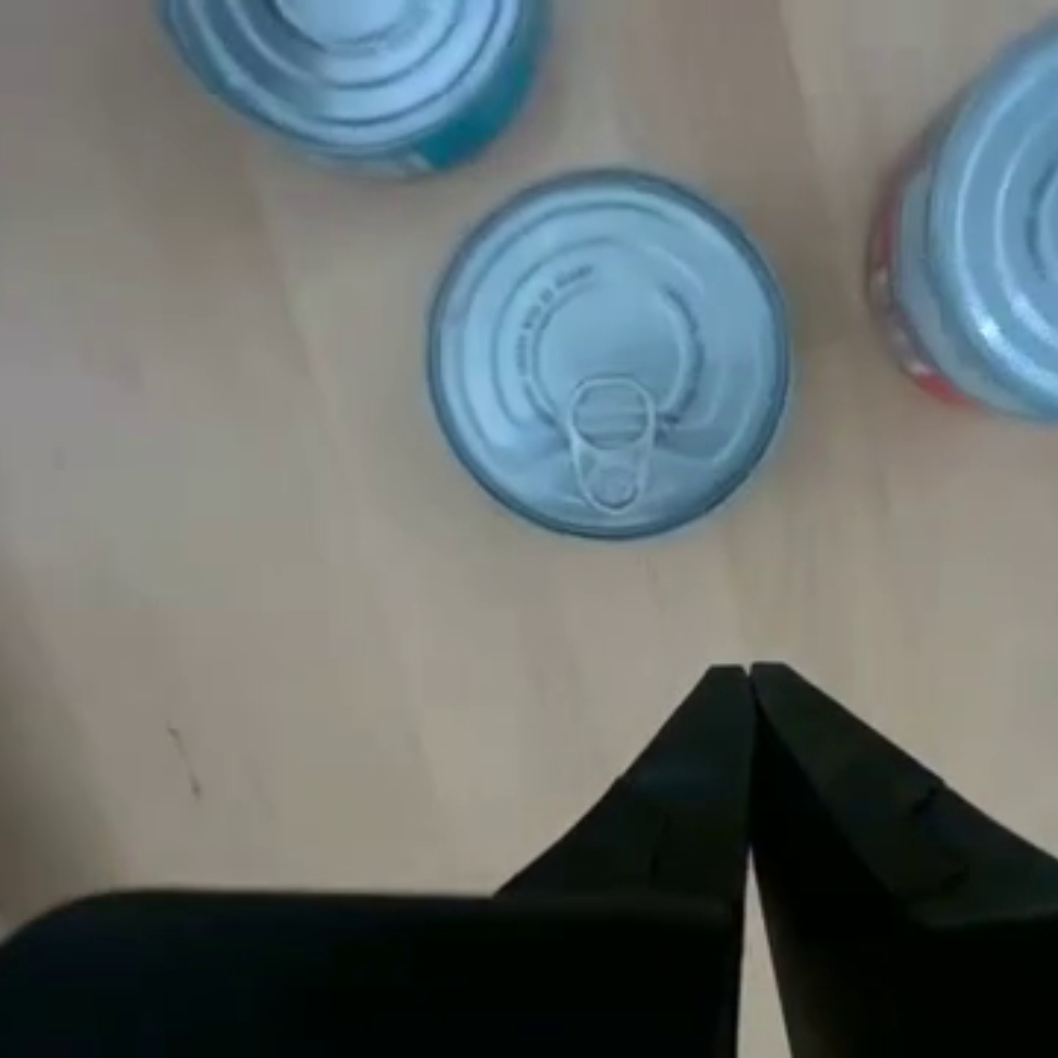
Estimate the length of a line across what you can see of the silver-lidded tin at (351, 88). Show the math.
True size: about 7.2 cm
Edges: (210, 88), (527, 88)
Size in the image = 527 - 210 = 317 px
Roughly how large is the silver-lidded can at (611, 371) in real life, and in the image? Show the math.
True size: about 8.6 cm
Edges: (611, 171), (611, 539)
Size in the image = 539 - 171 = 368 px
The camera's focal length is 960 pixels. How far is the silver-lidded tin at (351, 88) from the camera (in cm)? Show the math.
Distance from the camera = focal length * true size / size in the image = 960 * 7.2 / 317 = 21.8 cm
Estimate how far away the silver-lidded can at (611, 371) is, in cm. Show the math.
Distance from the camera = focal length * true size / size in the image = 960 * 8.6 / 368 = 22.4 cm
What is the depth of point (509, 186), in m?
0.25
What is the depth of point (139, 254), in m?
0.25
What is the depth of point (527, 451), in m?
0.23
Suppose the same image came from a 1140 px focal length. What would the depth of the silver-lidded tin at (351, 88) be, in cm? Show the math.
Distance from the camera = focal length * true size / size in the image = 1140 * 7.2 / 317 = 25.9 cm
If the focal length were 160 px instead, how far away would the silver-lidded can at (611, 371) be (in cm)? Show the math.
Distance from the camera = focal length * true size / size in the image = 160 * 8.6 / 368 = 3.7 cm
